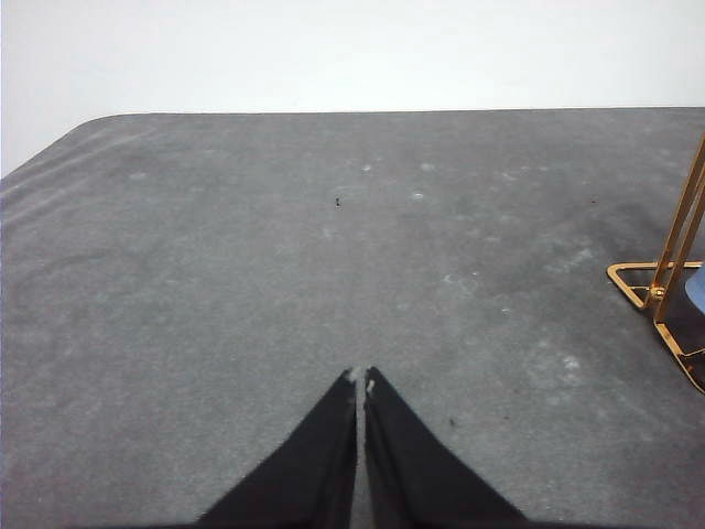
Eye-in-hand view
From the camera's viewpoint, the farther of the spot at x=622, y=241 and the spot at x=205, y=90 is the spot at x=205, y=90.
Straight-line distance, the spot at x=205, y=90 to the spot at x=523, y=325: 58.6 cm.
Of the spot at x=165, y=60 and the spot at x=293, y=451, the more remote from the camera is the spot at x=165, y=60.
The distance separating the spot at x=117, y=420 and the spot at x=293, y=451 is roughly 21.8 cm.
Along the camera's viewing axis, the spot at x=117, y=420 is 26.3 cm out.
The camera is separated from the spot at x=523, y=325 by 32.1 cm.
